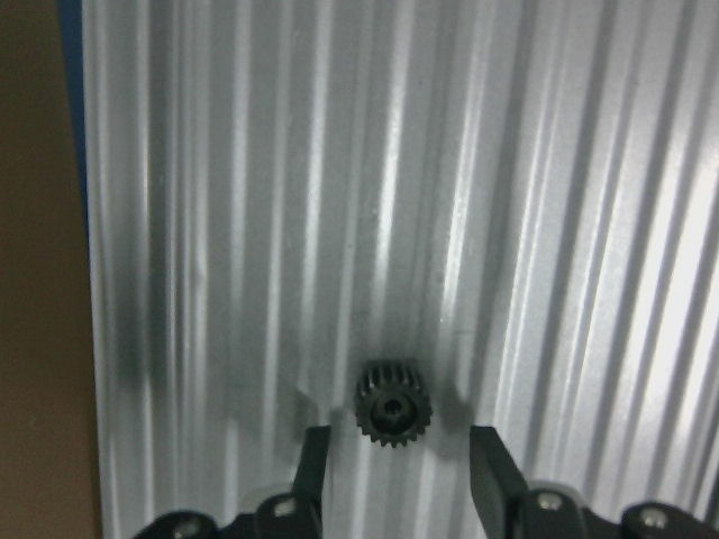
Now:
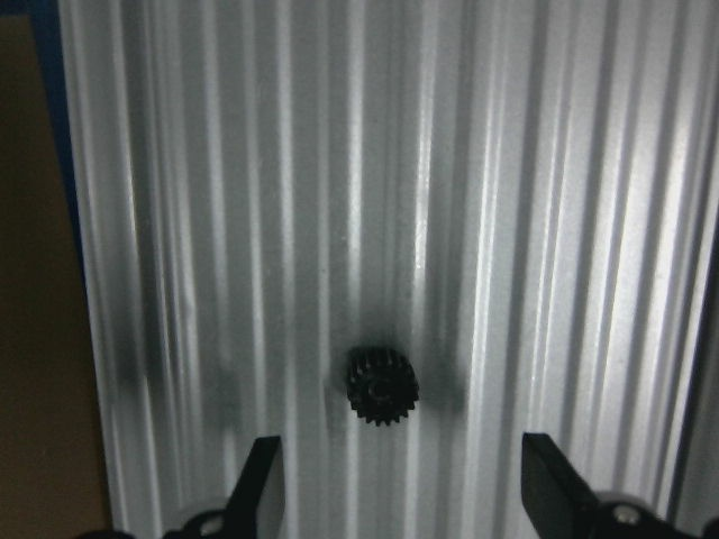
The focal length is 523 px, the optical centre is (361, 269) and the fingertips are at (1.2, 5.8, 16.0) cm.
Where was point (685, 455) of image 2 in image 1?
out of view
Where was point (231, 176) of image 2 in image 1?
[257, 134]
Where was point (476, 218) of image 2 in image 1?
[522, 200]
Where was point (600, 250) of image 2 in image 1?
[655, 246]
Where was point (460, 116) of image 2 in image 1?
[514, 84]
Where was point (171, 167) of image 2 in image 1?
[191, 118]
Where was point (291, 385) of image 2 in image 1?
[305, 371]
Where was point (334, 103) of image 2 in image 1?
[376, 59]
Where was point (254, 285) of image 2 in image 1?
[272, 257]
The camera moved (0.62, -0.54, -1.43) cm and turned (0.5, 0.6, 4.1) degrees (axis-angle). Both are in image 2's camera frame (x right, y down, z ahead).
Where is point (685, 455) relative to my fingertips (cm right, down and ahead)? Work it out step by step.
Match in image 1: out of view, so can't triangulate
Depth by eye ≈ 17.6 cm
Right of the camera = (x - centre x) · depth / focal length = (685 - 361) · 17.6 / 523 = 10.9 cm
Down from the camera = (y - centre y) · depth / focal length = (455 - 269) · 17.6 / 523 = 6.3 cm
From the fingertips = (right, down, depth) - fingertips = (10.9, 6.3, 17.6) - (1.2, 5.8, 16.0) = (9.7, 0.5, 1.6) cm
Would the fingertips close on that exact spot? no
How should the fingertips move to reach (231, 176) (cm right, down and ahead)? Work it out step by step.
Match in image 1: (257, 134)
Lens distortion: small
With the camera's turn undone = (257, 134) rotated by (-0.5, -0.6, -4.1) degrees = (242, 147)
Disparity in y = 147 - 176 = -29 px
Pixels from centre = 147 - 269 = -122 px
Depth = (focal length · move down - pixels from centre · move ahead) / disparity = (523 · (-0.54) - (-122) · (-1.43)) / (-29) = (-282.42 - 174.46) / (-29) = -456.88 / (-29) = 15.8 cm
Right of the camera = (x - centre x) · depth / focal length = (231 - 361) · 15.8 / 523 = -3.9 cm
Down from the camera = (y - centre y) · depth / focal length = (176 - 269) · 15.8 / 523 = -2.8 cm
From the fingertips = (right, down, depth) - fingertips = (-3.9, -2.8, 15.8) - (1.2, 5.8, 16.0) = (-5.1, -8.6, -0.2) cm
Would the fingertips close on that exact spot? no
